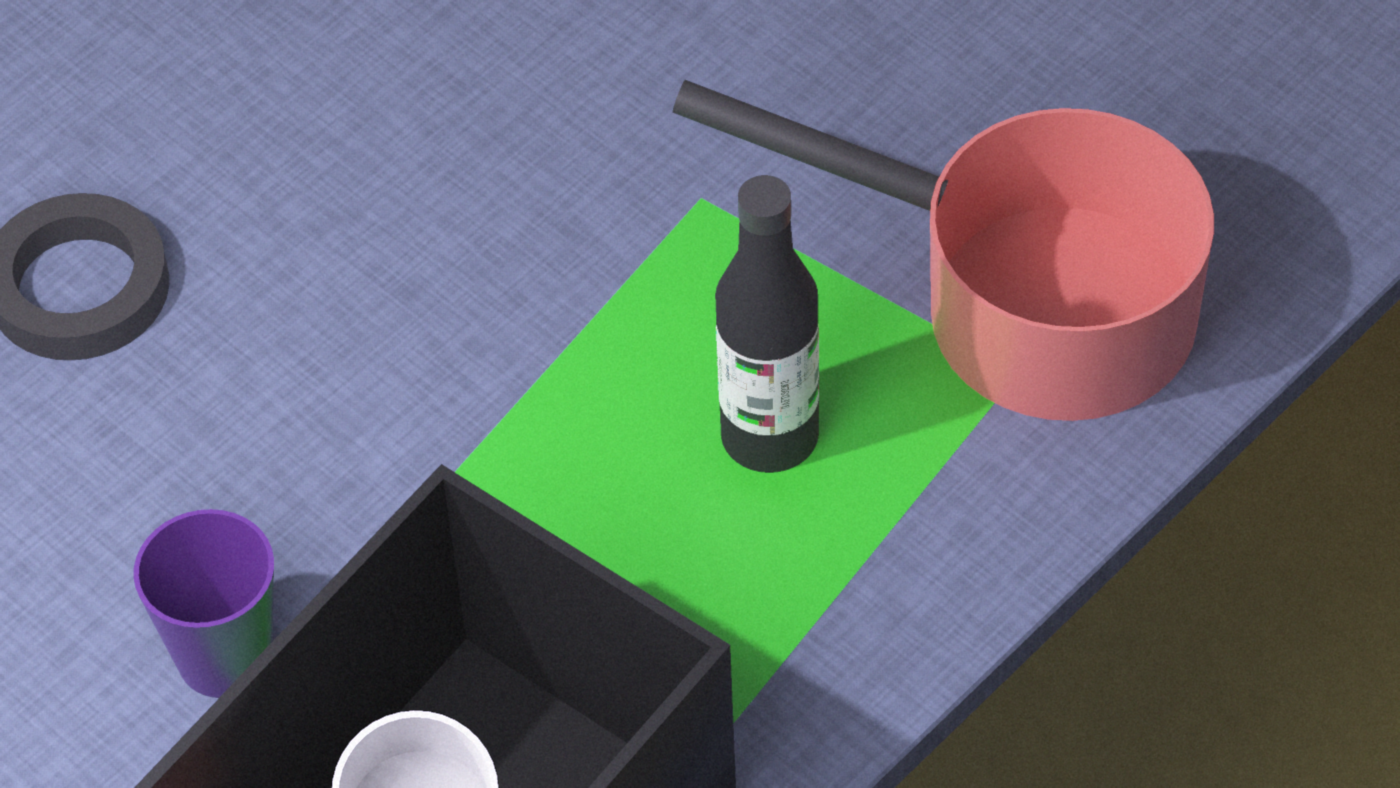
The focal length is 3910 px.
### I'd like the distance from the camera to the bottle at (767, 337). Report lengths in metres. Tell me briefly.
It's 2.25 meters away.

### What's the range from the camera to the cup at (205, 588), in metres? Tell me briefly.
2.29 meters.

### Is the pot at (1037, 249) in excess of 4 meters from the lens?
No.

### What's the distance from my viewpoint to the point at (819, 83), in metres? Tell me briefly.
The point at (819, 83) sits about 2.54 meters away.

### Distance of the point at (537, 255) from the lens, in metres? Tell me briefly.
The camera is 2.46 meters from the point at (537, 255).

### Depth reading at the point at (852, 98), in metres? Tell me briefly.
Roughly 2.53 meters from the viewpoint.

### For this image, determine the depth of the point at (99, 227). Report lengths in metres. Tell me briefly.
Depth: 2.47 meters.

